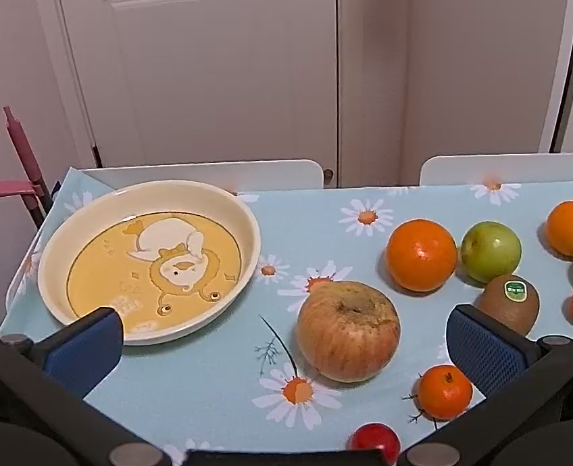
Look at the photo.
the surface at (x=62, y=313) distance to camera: 374 mm
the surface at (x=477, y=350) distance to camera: 121 mm
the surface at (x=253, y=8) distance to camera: 1228 mm
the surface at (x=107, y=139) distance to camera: 1491 mm
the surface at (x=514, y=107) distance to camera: 652 mm
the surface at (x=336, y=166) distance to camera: 1556 mm
